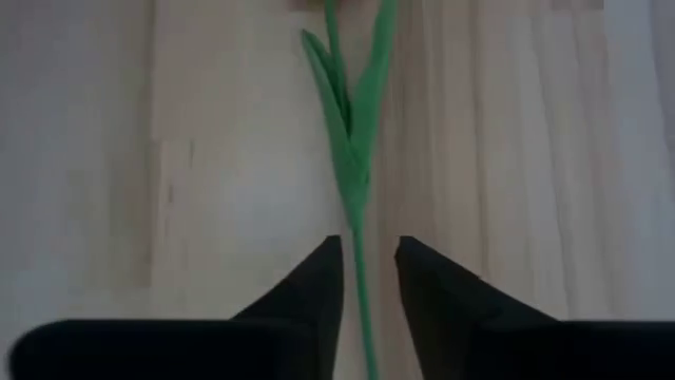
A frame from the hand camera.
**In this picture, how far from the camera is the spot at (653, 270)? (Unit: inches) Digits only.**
6.5

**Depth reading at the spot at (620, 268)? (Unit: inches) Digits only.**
6.5

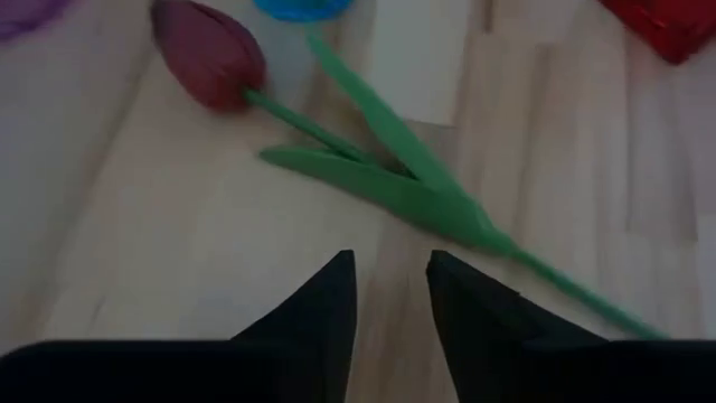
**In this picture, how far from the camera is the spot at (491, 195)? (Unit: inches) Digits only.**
5.6

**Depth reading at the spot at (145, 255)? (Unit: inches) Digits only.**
5.3

